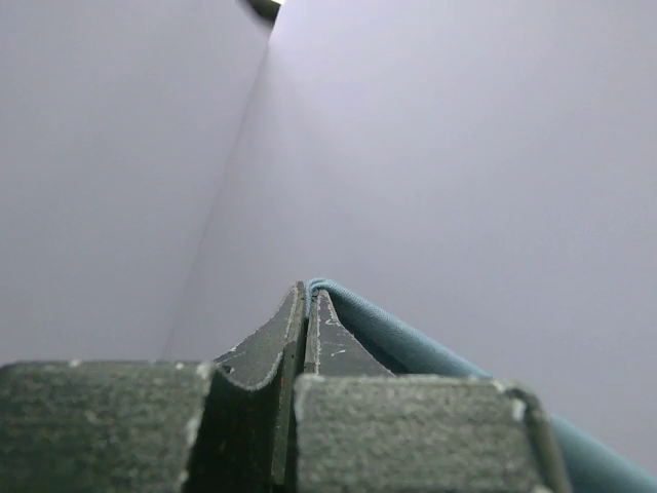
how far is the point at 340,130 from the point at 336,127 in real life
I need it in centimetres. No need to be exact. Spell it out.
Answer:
one centimetre
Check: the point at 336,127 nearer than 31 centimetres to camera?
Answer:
no
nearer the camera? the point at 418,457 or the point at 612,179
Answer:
the point at 418,457
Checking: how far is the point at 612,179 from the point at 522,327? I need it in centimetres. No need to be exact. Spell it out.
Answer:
seventeen centimetres
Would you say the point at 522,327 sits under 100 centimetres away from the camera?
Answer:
yes
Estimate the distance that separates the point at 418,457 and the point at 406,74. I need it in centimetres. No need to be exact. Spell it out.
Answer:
fifty-six centimetres
